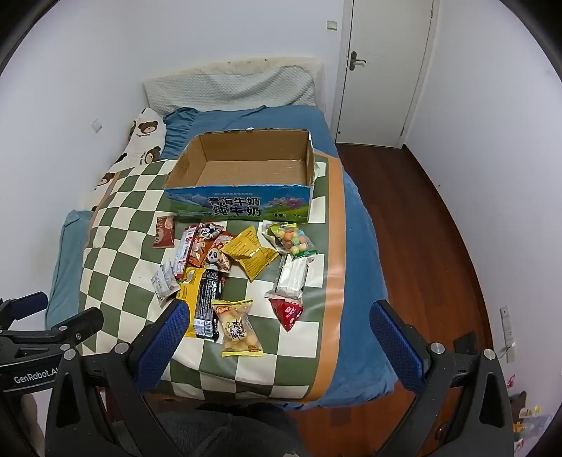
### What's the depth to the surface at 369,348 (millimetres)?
404 mm

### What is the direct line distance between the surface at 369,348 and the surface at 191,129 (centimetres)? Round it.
166 cm

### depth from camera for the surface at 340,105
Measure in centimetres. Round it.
164 cm

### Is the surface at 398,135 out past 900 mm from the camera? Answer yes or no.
yes

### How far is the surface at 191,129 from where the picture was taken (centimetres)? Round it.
137 cm

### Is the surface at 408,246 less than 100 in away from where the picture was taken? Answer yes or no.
yes

